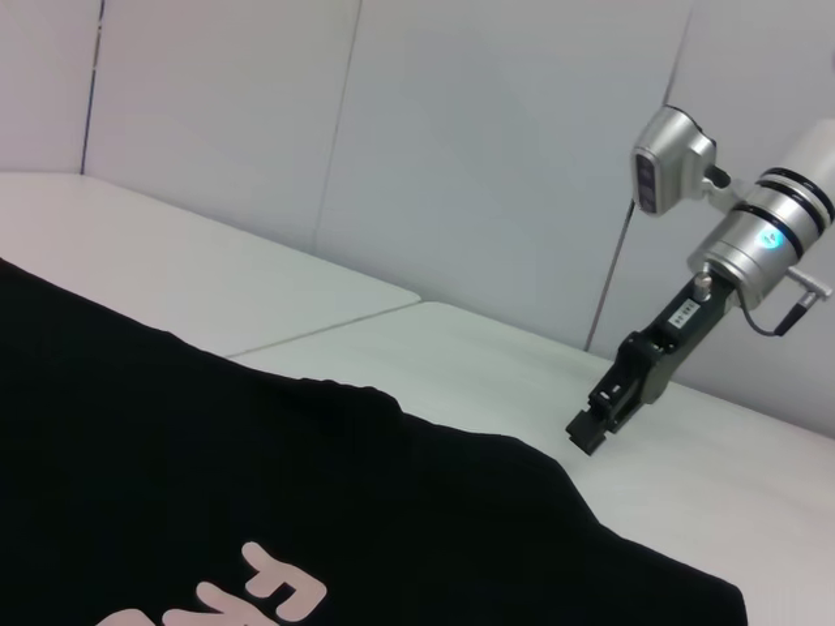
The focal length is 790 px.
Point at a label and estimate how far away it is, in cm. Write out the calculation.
Pixel: (688, 309)
Edge pixels: (674, 325), (695, 301)
Size in the image = √((695 - 674)² + (325 - 301)²) = 32 px
Real size ≈ 2.2 cm
Distance = focal length × real size / size in the image = 790 × 2.2 / 32 = 54.3 cm
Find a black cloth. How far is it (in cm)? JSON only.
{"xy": [154, 455], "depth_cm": 44.4}
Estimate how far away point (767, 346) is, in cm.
82.3
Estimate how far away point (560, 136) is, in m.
0.87
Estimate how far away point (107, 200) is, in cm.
101.3
